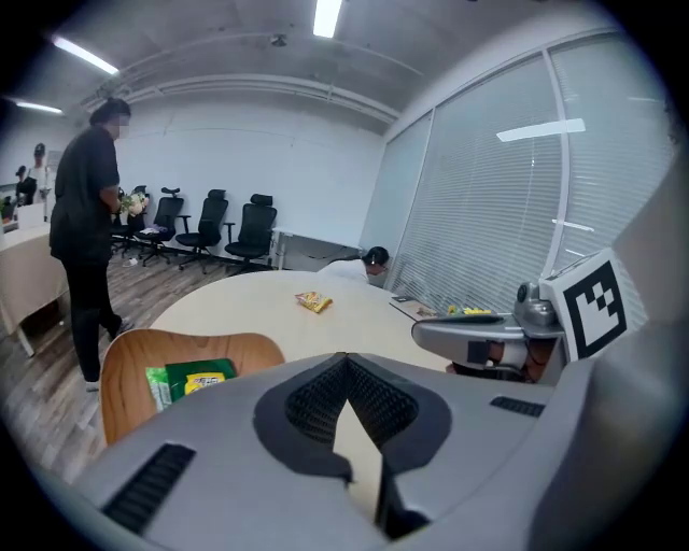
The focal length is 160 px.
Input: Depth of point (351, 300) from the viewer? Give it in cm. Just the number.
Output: 62.3
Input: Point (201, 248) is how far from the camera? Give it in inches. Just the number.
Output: 74.7
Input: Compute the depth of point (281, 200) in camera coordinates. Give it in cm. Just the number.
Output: 217.7
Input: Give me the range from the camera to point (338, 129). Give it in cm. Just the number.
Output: 199.5
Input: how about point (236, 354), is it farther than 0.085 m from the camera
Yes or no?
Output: Yes
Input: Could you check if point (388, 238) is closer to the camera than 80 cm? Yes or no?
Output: No
